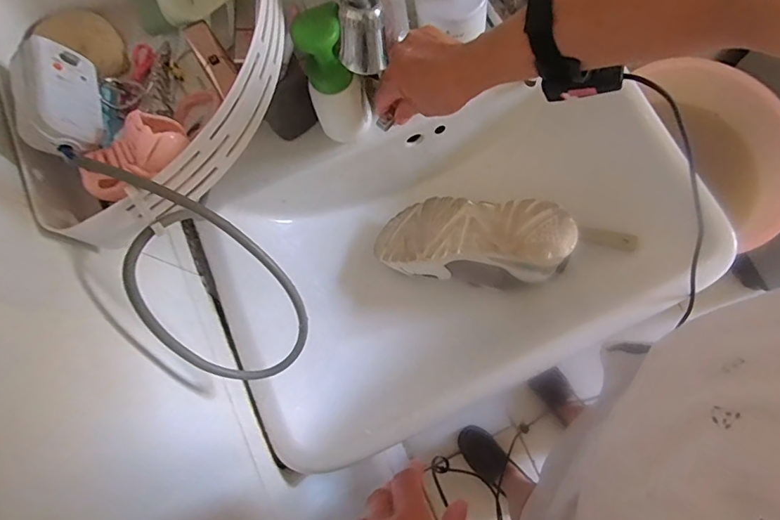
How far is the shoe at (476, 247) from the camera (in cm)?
63.8
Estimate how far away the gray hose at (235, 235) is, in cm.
36.4
